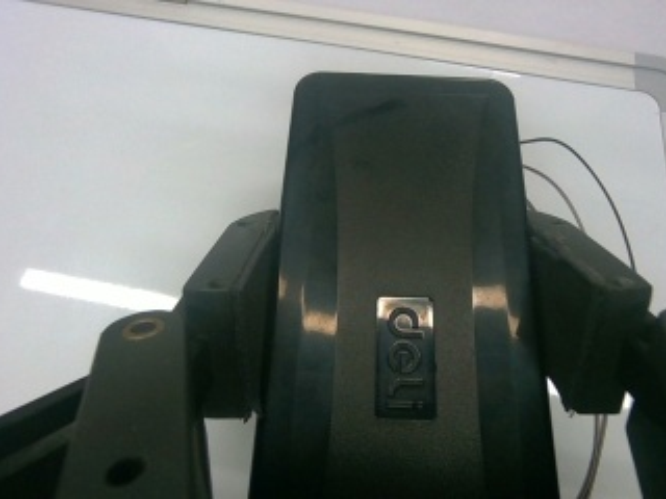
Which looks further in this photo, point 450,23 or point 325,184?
point 450,23

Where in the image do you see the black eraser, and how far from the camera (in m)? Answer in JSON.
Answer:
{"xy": [396, 208], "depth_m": 0.090}

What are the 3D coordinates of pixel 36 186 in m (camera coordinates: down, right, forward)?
(-0.020, -0.093, 0.148)

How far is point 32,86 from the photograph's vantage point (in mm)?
166

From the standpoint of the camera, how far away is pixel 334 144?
0.097 metres

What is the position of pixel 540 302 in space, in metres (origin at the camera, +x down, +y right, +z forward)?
(0.010, 0.039, 0.083)

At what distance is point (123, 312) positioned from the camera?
0.130m

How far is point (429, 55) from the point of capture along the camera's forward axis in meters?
0.165

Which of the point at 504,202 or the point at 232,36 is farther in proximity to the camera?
the point at 232,36

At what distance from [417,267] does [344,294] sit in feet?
0.048

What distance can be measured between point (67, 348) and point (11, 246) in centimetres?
3.9

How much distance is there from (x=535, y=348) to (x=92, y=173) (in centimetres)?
14.0

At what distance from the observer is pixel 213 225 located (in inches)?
5.54

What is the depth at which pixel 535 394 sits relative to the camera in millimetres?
75

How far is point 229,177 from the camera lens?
0.148m

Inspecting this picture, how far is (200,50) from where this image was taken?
17.0cm

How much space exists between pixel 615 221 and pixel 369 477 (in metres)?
0.115

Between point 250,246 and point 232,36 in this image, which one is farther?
point 232,36
